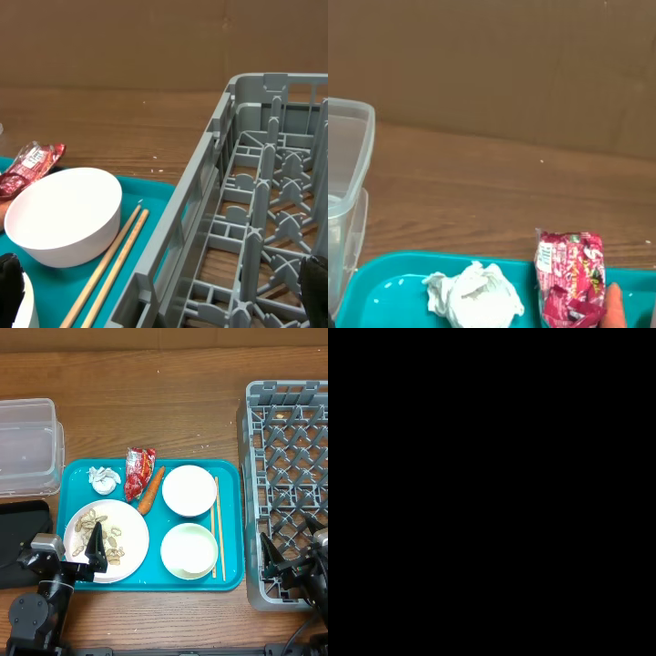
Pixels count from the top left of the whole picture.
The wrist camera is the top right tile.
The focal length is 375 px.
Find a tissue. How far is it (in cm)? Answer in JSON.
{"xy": [476, 304], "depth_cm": 27.8}
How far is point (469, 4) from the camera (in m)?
0.52
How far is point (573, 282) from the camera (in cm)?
32.9
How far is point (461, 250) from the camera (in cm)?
37.5
